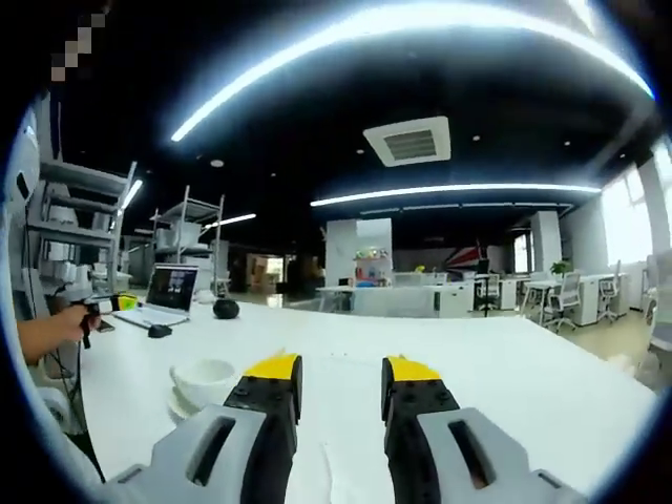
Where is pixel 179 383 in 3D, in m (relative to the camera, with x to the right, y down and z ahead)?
(-0.229, 0.185, 0.208)

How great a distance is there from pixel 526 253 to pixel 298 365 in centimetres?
622.2

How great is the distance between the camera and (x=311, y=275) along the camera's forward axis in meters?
5.646

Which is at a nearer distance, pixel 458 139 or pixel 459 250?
pixel 458 139

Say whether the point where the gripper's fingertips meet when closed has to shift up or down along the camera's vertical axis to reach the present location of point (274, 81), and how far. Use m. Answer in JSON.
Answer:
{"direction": "up", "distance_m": 1.624}

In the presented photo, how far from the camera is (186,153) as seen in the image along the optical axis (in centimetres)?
243.8

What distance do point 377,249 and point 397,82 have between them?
10.136 feet

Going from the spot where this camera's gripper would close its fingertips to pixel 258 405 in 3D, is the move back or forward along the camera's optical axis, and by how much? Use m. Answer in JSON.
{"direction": "back", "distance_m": 0.066}

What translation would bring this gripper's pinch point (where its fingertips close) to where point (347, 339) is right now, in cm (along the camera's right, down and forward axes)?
(0.8, 23.4, 57.6)

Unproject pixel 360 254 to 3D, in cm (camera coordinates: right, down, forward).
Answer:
(37.5, 2.9, 431.0)

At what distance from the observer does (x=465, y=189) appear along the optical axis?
3.745 metres

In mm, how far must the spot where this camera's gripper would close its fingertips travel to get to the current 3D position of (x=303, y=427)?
224

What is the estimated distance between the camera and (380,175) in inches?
133.36

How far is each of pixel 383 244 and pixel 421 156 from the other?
2011 mm

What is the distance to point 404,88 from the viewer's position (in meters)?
1.576

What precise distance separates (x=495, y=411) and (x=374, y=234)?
4200 millimetres

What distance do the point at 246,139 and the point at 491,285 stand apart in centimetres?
553.9

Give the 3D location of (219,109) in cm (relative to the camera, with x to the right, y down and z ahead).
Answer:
(-130.9, -154.7, 175.6)

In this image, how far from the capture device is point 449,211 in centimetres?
493.0

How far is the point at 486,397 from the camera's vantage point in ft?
0.838

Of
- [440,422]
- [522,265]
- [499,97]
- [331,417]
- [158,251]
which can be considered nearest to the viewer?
[440,422]

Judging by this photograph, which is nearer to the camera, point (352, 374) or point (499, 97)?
point (352, 374)

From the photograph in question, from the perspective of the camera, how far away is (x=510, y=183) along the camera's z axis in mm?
2976

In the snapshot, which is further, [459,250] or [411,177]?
[459,250]

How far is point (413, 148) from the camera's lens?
7.723 ft

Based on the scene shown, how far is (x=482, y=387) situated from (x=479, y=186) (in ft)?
12.873

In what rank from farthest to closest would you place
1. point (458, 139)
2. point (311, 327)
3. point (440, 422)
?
point (458, 139), point (311, 327), point (440, 422)
